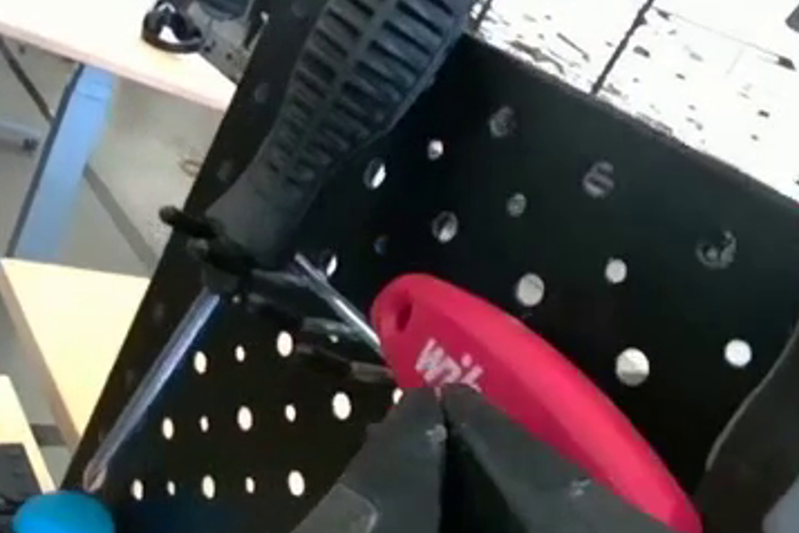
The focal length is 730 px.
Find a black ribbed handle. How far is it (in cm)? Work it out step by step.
Pixel: (390, 25)
Edge pixels: (299, 53), (400, 117)
Size in pixels = √((400 − 299)² + (117 − 53)²) = 120 px
True size ≈ 2.5 cm
Depth = focal length × true size ÷ size in pixels = 730 × 2.5 ÷ 120 = 15.2 cm
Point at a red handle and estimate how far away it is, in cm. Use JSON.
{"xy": [455, 341], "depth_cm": 12.4}
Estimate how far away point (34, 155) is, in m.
3.076
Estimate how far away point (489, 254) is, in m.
0.155
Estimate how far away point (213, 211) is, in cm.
16.4
